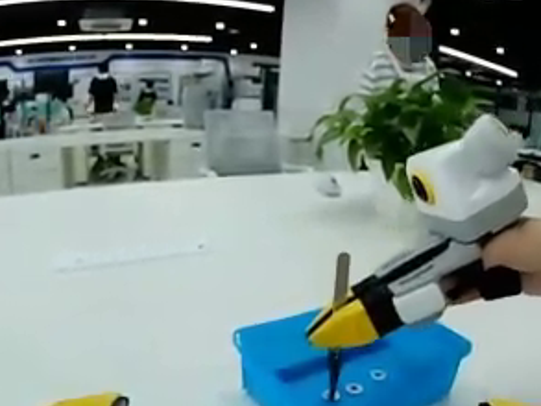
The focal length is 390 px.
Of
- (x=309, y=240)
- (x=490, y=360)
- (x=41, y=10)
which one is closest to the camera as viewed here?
(x=490, y=360)

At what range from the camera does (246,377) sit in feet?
0.95

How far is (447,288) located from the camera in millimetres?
231

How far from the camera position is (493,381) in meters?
0.30

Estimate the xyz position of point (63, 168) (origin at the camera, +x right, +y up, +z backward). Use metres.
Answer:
(-1.433, 0.241, -2.423)

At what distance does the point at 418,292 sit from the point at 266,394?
126mm

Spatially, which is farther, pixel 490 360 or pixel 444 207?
pixel 490 360

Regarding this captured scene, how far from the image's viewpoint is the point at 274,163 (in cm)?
234.8

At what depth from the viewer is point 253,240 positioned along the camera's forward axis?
67.0 cm

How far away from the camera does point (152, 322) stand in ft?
1.33

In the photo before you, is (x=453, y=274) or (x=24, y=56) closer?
(x=453, y=274)

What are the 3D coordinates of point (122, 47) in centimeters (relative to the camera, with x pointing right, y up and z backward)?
(-210.6, 217.6, -489.7)

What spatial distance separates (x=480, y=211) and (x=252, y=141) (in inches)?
83.37

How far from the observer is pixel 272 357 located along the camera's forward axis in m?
0.32

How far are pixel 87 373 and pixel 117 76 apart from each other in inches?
212.23

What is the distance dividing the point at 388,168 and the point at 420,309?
22.07 inches

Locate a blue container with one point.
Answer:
(383, 384)

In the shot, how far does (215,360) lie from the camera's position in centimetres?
34.5
